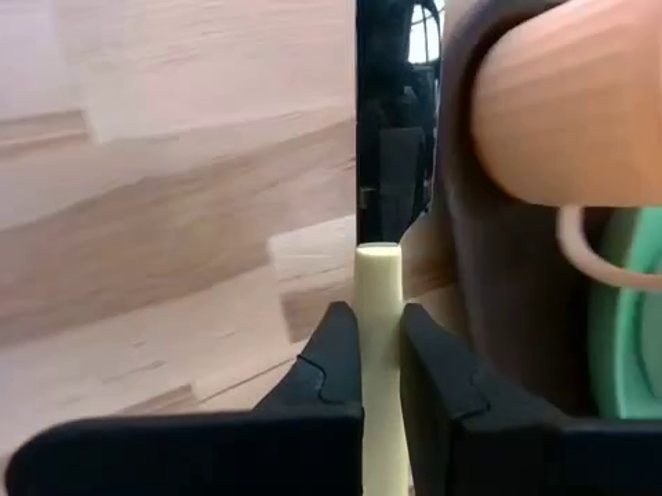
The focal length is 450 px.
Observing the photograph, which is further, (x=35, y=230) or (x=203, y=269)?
(x=203, y=269)

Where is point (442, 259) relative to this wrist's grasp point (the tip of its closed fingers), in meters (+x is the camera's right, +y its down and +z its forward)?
(0.038, -0.014, 0.099)

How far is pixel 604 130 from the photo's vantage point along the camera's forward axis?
0.462 feet

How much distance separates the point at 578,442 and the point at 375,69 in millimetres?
77

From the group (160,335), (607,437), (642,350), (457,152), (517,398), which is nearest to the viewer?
(607,437)

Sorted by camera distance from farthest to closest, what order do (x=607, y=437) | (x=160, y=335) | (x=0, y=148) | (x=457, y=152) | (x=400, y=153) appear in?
(x=457, y=152), (x=160, y=335), (x=0, y=148), (x=400, y=153), (x=607, y=437)

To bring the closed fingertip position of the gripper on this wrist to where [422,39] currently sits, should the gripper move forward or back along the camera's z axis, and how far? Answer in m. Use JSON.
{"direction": "back", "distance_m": 0.018}

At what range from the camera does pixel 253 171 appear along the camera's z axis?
6.65 inches

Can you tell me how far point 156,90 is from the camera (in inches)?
6.03

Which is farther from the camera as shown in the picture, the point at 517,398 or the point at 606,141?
the point at 606,141

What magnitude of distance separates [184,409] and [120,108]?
4.26 inches

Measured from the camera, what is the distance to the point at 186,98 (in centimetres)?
15.7

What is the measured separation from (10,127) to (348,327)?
12.3 cm

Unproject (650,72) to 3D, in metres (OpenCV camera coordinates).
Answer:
(0.091, -0.050, 0.123)

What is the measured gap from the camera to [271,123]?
170 mm

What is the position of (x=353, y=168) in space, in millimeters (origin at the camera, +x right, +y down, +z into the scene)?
(10, -33, 186)

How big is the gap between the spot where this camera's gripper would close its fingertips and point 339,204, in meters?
0.085

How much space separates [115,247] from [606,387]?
23.5cm

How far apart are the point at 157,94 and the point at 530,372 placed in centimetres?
21.9

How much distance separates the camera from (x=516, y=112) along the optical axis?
17.1cm

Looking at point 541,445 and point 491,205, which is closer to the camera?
point 541,445

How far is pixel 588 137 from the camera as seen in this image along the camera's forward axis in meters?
0.147

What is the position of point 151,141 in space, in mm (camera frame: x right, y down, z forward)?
(-61, -36, 154)

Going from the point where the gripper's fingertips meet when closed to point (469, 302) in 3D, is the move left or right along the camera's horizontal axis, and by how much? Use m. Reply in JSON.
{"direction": "right", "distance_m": 0.047}

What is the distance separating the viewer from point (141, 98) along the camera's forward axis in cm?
15.1

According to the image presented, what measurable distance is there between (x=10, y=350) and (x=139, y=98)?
0.091 metres

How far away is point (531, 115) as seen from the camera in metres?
0.165
